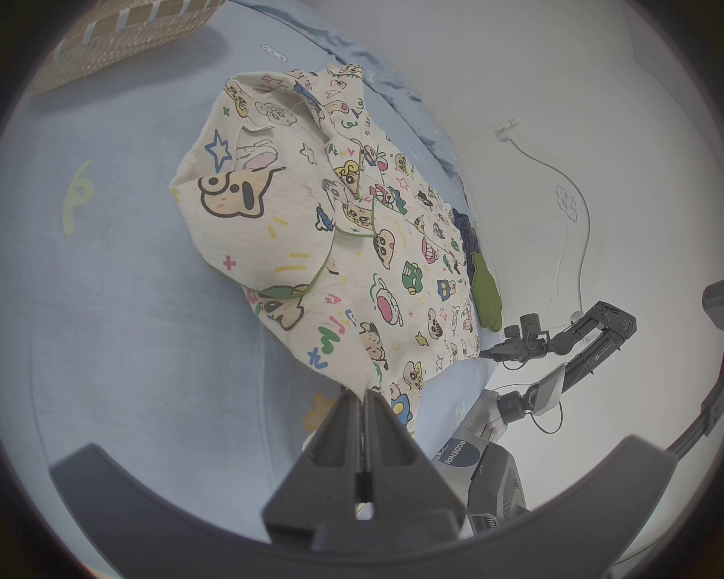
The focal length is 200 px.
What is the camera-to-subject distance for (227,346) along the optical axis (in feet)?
0.32

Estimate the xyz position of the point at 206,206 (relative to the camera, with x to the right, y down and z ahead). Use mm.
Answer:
(-76, -40, 76)

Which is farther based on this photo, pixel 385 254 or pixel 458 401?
pixel 458 401

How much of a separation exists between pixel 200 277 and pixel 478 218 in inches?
51.05

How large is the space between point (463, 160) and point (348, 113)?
4.414 ft

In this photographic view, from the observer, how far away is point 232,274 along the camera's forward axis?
0.10 meters

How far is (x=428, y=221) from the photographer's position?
0.36 meters

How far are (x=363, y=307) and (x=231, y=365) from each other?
12.0cm

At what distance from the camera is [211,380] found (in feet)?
0.28

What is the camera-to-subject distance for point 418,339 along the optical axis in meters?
0.25

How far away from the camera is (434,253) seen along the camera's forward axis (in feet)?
1.05

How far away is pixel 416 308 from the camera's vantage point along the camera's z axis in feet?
0.87

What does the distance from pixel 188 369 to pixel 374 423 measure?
0.10 m

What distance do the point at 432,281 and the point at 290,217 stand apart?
11.09 inches

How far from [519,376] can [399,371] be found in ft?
3.11

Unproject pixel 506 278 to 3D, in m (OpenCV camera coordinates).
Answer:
(0.765, -0.057, 0.888)

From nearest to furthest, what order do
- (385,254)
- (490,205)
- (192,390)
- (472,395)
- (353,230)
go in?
(192,390) < (353,230) < (385,254) < (472,395) < (490,205)

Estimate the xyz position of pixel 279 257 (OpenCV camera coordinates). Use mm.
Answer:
(-46, -18, 104)

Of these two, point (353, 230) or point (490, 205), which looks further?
point (490, 205)

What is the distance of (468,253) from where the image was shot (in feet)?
1.79

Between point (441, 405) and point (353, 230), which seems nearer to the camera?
point (353, 230)

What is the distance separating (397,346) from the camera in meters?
0.21

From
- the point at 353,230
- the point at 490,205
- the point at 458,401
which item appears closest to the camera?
the point at 353,230
